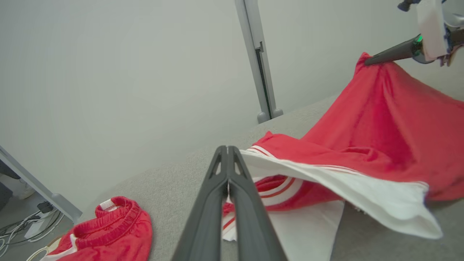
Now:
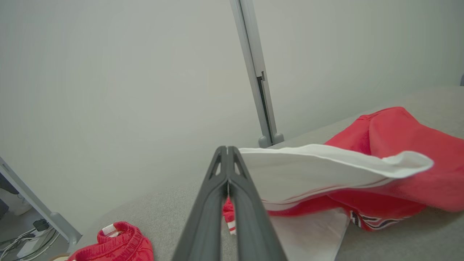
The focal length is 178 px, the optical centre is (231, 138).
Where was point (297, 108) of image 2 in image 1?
[297, 81]
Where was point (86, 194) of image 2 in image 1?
[85, 175]
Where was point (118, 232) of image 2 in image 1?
[116, 206]
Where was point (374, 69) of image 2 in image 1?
[378, 39]
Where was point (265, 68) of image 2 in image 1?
[264, 39]
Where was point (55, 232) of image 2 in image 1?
[59, 213]
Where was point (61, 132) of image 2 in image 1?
[53, 112]
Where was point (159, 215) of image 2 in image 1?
[157, 189]
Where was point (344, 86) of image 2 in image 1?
[347, 57]
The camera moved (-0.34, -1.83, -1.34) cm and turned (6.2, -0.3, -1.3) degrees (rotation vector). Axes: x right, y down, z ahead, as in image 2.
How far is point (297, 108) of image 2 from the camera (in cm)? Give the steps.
In image 1: (297, 81)
Lens distortion: small
Corrected for the turn = (297, 81) rotated by (-6.2, 0.3, 1.3) degrees = (297, 103)
Shift in y = 103 - 108 = -5 px, too small to triangulate
Depth by eye ≈ 71.2 cm
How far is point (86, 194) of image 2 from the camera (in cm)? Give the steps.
In image 1: (85, 175)
Lens distortion: too large to triangulate
Depth by eye ≈ 71.3 cm
